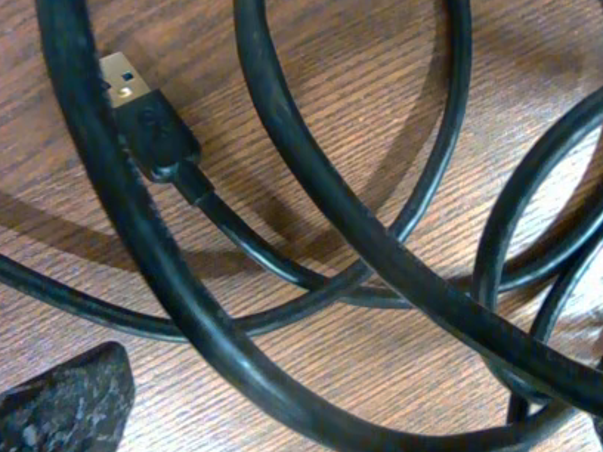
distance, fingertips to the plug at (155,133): 7.5 centimeters
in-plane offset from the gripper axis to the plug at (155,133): left 5.2 centimeters; up 3.6 centimeters
